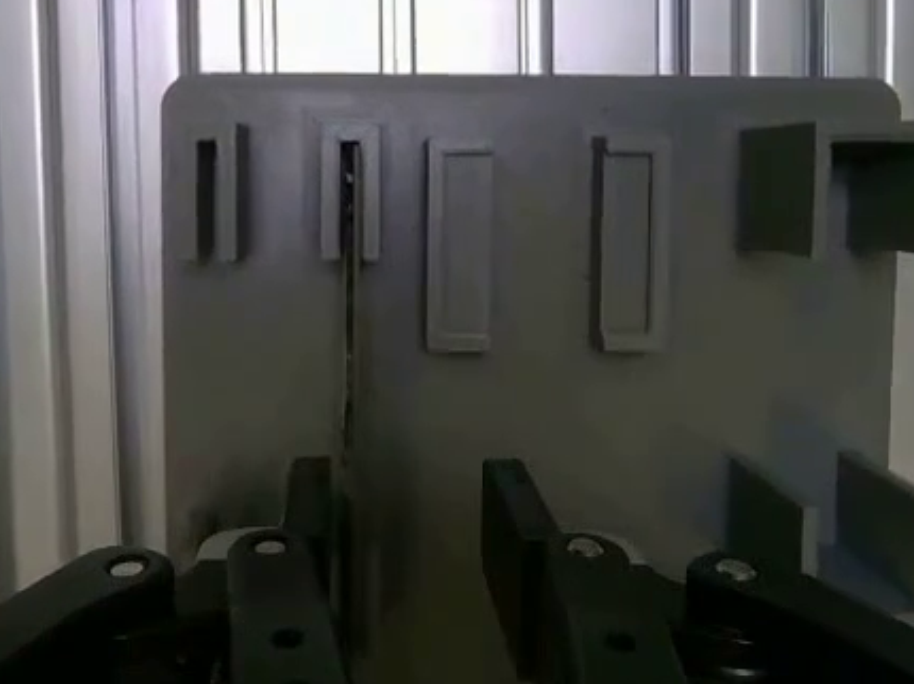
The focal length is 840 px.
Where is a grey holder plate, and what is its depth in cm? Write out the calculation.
Pixel: (570, 317)
Edge pixels: (166, 391), (887, 391)
Size in pixels = 887 - 166 = 721 px
Physical size ≈ 20.5 cm
Distance from the camera = focal length × physical size / size in pixels = 840 × 20.5 / 721 = 23.9 cm
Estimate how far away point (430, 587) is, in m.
0.24
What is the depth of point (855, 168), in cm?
23.1
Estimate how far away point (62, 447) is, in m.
0.24
